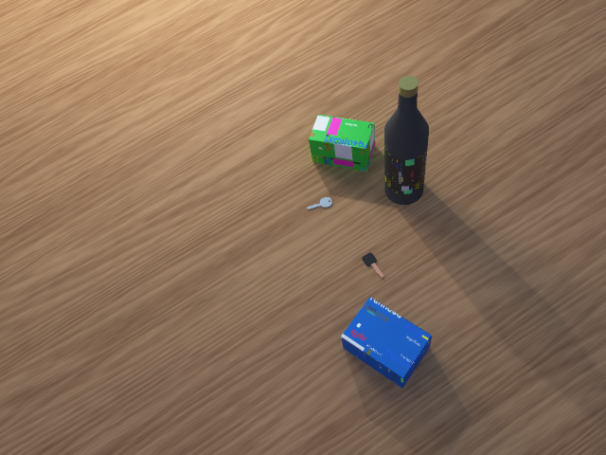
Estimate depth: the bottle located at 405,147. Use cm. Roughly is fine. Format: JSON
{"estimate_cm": 97}
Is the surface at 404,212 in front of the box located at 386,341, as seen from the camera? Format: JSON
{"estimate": false}
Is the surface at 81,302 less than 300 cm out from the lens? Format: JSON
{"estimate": true}
